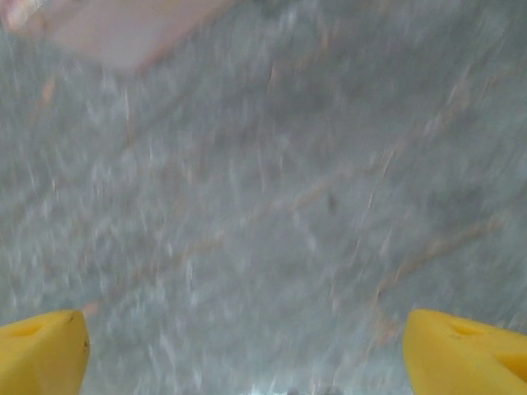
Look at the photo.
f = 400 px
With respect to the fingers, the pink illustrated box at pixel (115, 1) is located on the left.
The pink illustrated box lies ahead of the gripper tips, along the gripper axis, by 0.147 m.
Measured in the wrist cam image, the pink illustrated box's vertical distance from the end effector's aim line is 0.066 m up.
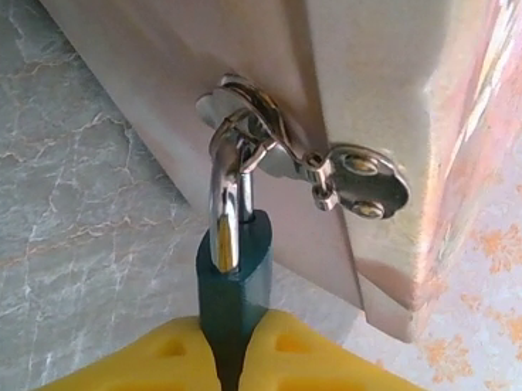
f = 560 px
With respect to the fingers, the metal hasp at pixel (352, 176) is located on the right.
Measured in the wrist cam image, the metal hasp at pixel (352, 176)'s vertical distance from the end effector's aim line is 0.032 m up.
